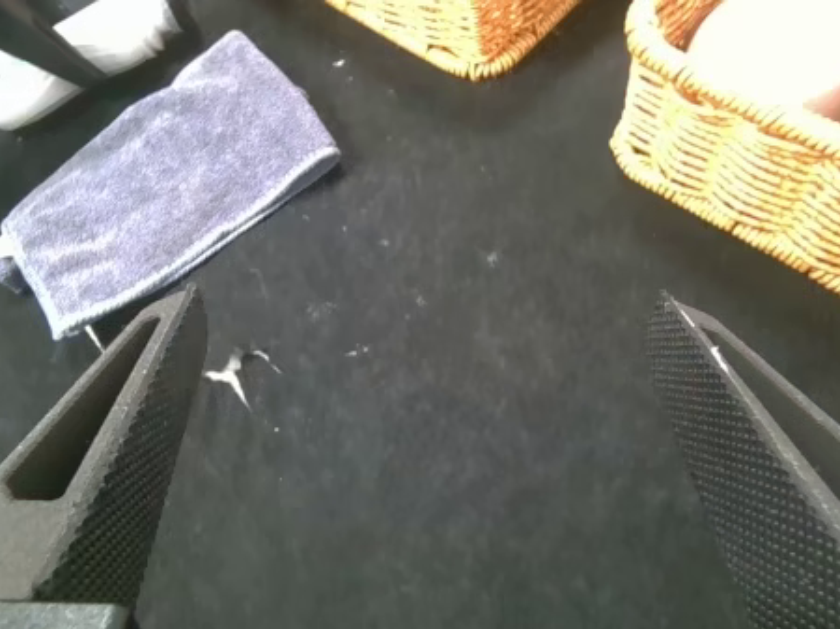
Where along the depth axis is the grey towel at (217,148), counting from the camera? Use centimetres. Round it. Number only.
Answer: 31
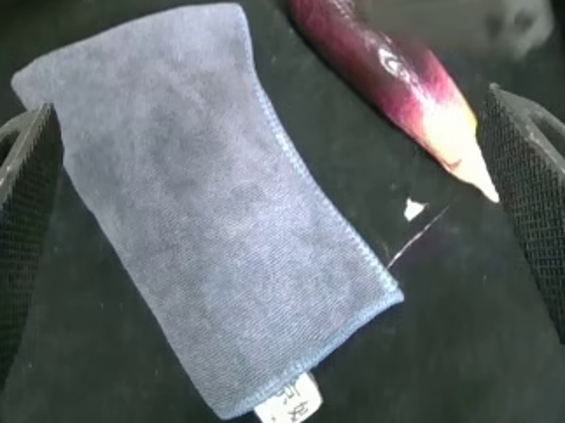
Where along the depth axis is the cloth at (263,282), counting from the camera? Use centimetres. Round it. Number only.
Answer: 24
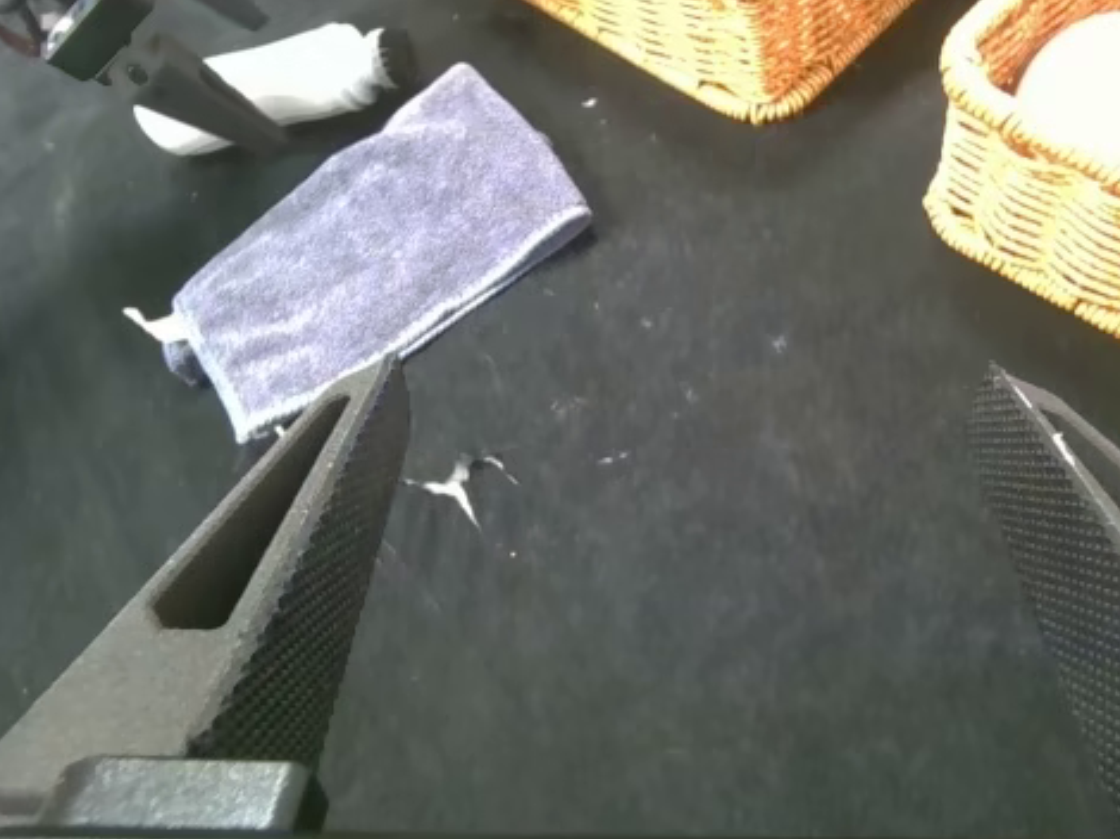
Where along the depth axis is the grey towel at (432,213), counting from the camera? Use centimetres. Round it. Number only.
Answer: 33
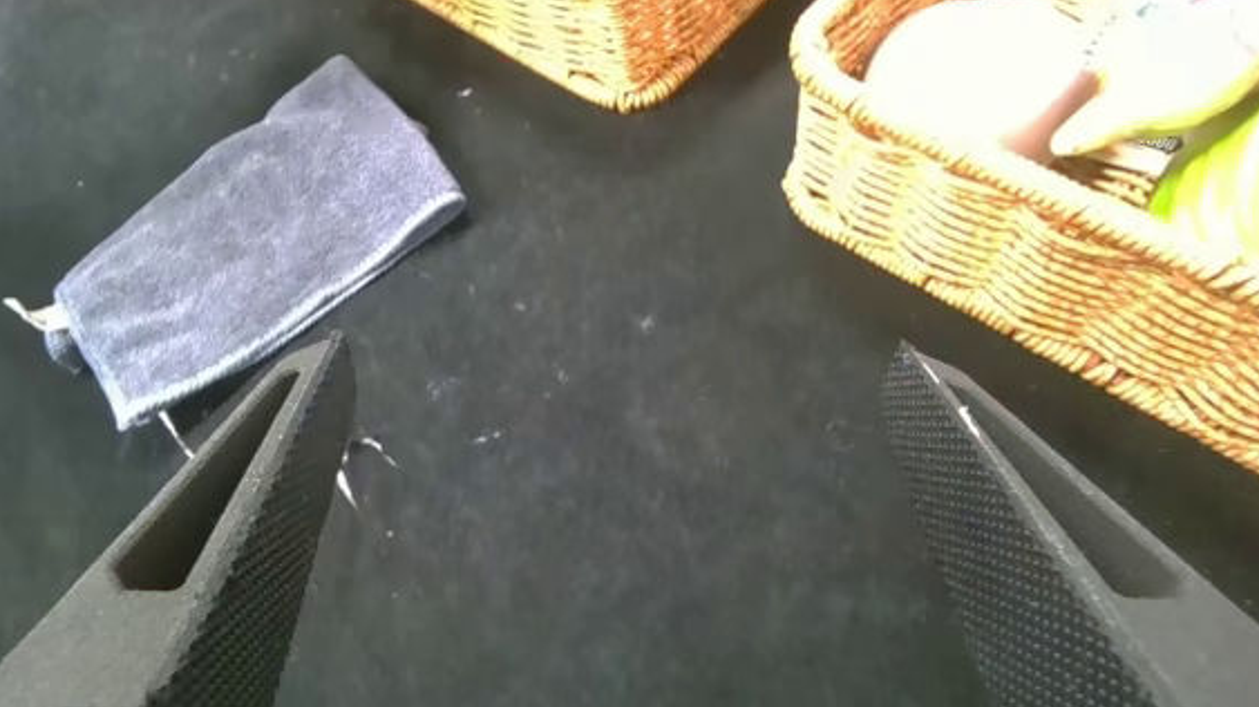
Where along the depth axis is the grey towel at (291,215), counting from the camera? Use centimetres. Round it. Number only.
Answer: 31
